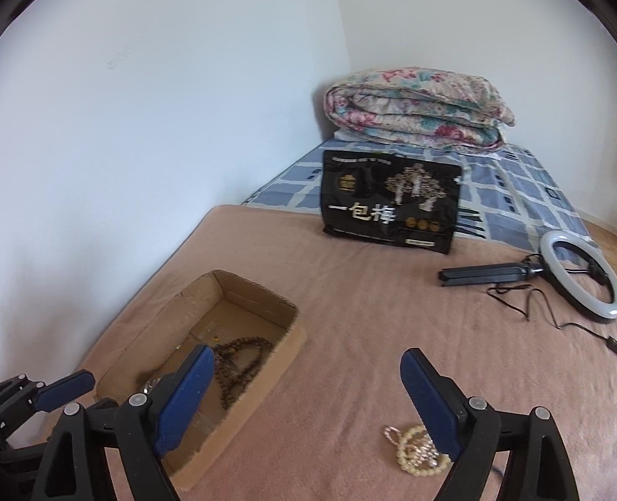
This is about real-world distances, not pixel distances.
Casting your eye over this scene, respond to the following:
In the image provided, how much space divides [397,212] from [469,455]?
0.395 meters

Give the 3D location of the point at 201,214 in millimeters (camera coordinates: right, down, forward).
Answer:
(-256, -91, 584)

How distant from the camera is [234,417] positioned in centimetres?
20.5

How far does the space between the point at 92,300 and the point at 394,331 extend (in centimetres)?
51.8

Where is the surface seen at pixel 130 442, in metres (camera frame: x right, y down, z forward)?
(-0.050, 0.051, 0.044)

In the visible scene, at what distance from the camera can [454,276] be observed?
1.110 ft

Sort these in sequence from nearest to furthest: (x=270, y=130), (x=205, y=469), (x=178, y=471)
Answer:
(x=178, y=471) → (x=205, y=469) → (x=270, y=130)

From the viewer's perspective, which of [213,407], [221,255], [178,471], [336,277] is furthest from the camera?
[221,255]

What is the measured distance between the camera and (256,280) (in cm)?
41.6

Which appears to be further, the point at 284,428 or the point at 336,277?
the point at 336,277

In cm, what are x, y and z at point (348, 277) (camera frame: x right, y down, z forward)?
(6.1, 4.1, 39.2)

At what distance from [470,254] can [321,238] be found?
0.889 ft

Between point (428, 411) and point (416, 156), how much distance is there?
898 mm

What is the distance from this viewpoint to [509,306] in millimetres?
293

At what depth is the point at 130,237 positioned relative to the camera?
0.426 metres

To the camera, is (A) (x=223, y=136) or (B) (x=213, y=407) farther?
(A) (x=223, y=136)

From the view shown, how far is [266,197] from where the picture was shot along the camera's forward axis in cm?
68.7

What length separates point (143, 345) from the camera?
0.281 metres

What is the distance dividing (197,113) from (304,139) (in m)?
0.498

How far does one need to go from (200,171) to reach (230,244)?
0.209 m

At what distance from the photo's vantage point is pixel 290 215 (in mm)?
545

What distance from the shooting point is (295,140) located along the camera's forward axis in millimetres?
884

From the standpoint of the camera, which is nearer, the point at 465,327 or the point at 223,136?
the point at 465,327
